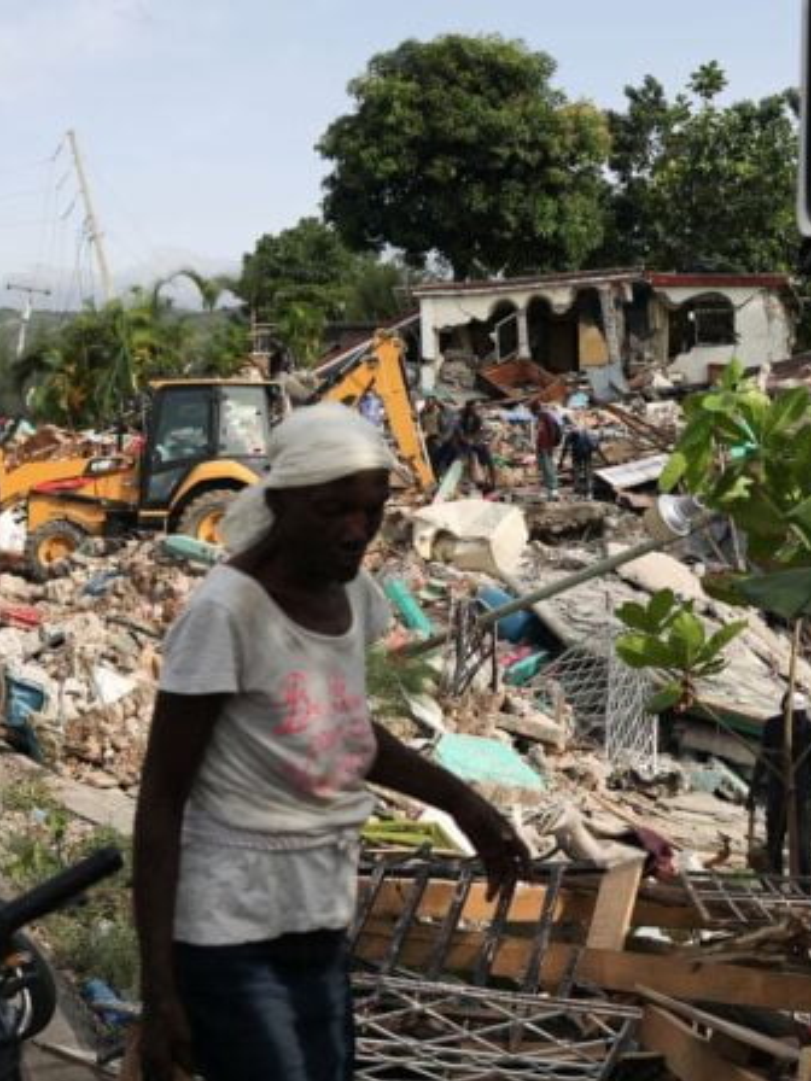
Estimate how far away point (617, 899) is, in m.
5.207
